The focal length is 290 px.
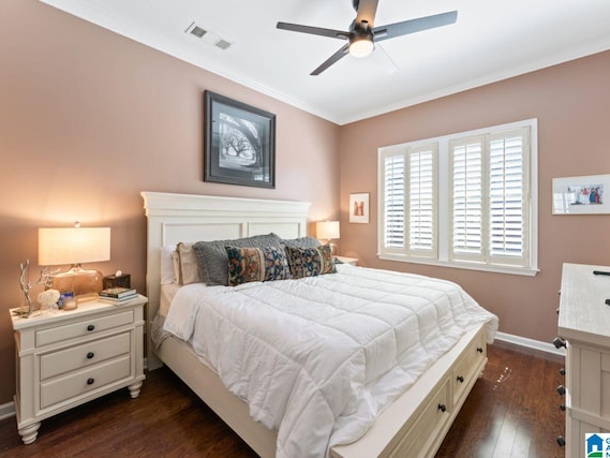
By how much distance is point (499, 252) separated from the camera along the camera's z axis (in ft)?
10.3

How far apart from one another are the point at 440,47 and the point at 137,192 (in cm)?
311

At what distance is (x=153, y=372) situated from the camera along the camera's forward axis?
2473mm

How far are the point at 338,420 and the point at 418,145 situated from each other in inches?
137

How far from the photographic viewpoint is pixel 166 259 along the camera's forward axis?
253cm

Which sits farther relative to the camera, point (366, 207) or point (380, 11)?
point (366, 207)

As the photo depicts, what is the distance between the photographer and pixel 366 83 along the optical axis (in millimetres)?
3447

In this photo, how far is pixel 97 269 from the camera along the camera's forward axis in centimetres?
233

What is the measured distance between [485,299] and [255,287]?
8.81ft

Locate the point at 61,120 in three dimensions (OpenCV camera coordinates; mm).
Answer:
(-1828, -814, 2166)

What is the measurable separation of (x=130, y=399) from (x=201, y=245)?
1.23 meters

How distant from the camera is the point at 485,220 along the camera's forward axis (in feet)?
10.6

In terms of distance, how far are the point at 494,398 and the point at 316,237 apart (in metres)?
2.68

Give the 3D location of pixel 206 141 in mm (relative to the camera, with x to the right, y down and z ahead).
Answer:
(-1026, -916, 2993)

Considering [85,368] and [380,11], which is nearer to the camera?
[85,368]

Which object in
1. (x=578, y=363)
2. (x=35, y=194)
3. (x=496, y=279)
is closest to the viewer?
(x=578, y=363)

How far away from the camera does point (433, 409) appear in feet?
5.04

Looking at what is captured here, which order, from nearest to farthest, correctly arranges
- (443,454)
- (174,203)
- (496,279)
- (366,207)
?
(443,454)
(174,203)
(496,279)
(366,207)

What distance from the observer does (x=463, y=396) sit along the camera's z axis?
1933 millimetres

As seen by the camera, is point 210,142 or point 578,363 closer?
point 578,363

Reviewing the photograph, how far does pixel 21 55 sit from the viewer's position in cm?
200

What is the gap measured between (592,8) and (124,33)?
3.75 m

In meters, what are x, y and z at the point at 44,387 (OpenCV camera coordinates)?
(-1.57, 0.95, 1.73)
